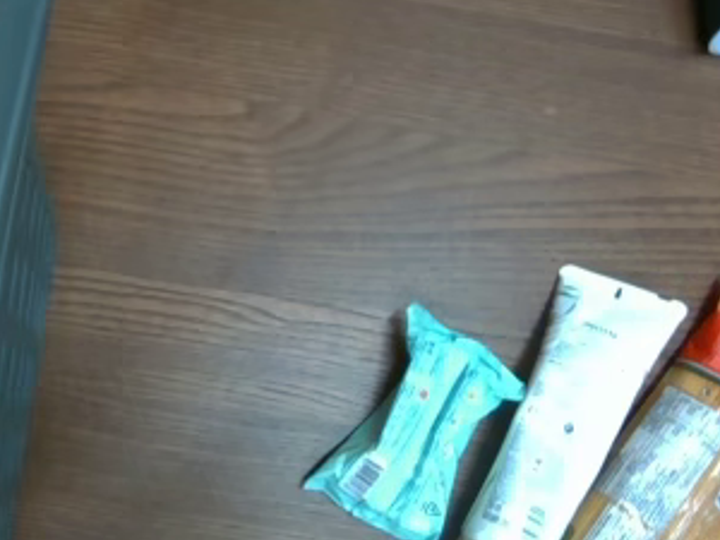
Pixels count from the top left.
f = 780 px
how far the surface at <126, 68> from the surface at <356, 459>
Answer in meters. Around 0.279 m, point to point.
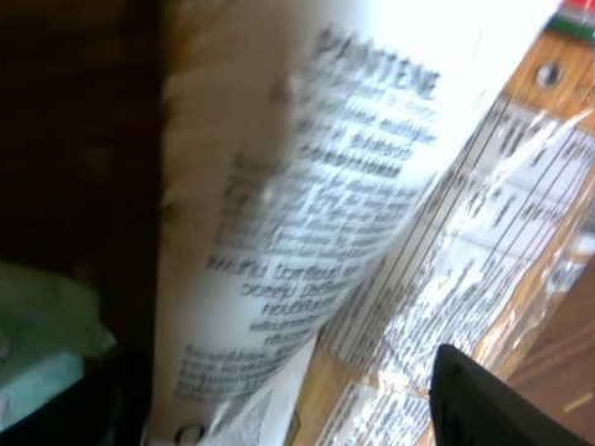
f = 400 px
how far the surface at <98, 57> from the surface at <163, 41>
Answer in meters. Around 0.014 m, point to point.
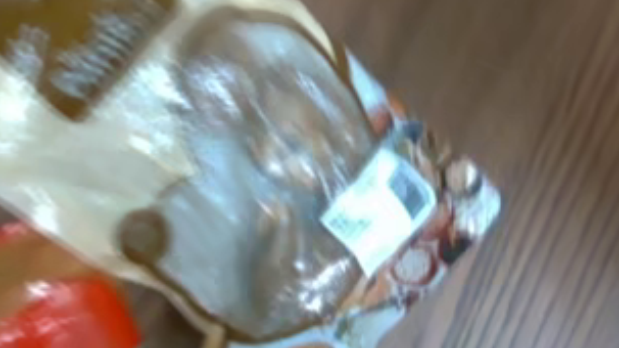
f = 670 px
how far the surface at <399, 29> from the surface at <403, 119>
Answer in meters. Around 0.044 m, point to point.
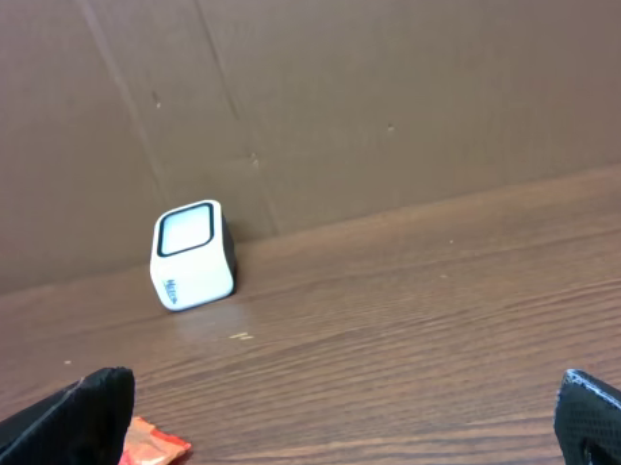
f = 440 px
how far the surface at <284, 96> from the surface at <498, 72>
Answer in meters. Around 0.276 m, point to point.
